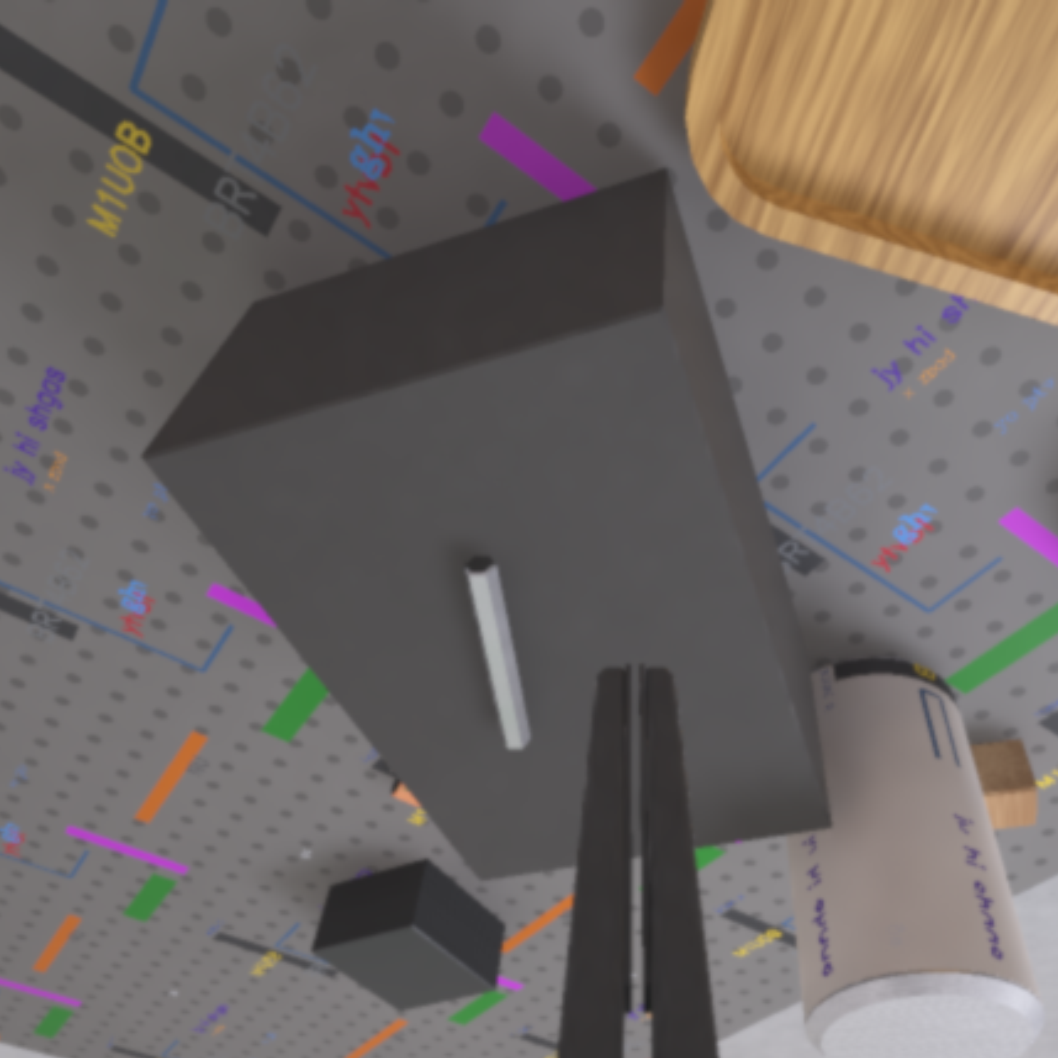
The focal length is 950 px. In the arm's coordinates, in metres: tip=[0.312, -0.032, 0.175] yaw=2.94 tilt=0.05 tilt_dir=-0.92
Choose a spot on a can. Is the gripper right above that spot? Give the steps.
Can: pixel (906, 889)
Going straight down, the gripper lands at: (648, 373)
Error right in the image: about 0.072 m
Error up in the image: about -0.150 m
Image right, in the arm's axes = (cos(yaw), sin(yaw)) = (cos(2.94), sin(2.94)) = (-0.980, 0.200)
Image up, in the arm's axes = (-sin(yaw), cos(yaw)) = (-0.200, -0.980)
Move = error right * image right + error up * image up = 0.072 * (-0.980, 0.200) + (-0.150) * (-0.200, -0.980) = (-0.041, 0.161) m
New position = tip + move = (0.312, -0.032) + (-0.041, 0.161) = (0.271, 0.129) m
Length of the move = sqrt((-0.041)^2 + 0.161^2) = 0.166 m
Lined up (within 0.02 m)? 0.166 >= 0.02, so no
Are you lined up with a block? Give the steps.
Block: pixel (1007, 783)
Going straight down, the gripper lands at: (648, 373)
Error right in the image: about 0.131 m
Error up in the image: about -0.199 m
Image right, in the arm's axes = (cos(yaw), sin(yaw)) = (cos(2.94), sin(2.94)) = (-0.980, 0.200)
Image up, in the arm's axes = (-sin(yaw), cos(yaw)) = (-0.200, -0.980)
Move = error right * image right + error up * image up = 0.131 * (-0.980, 0.200) + (-0.199) * (-0.200, -0.980) = (-0.089, 0.221) m
New position = tip + move = (0.312, -0.032) + (-0.089, 0.221) = (0.223, 0.189) m
Length of the move = sqrt((-0.089)^2 + 0.221^2) = 0.238 m
Lined up (within 0.02 m)? 0.238 >= 0.02, so no
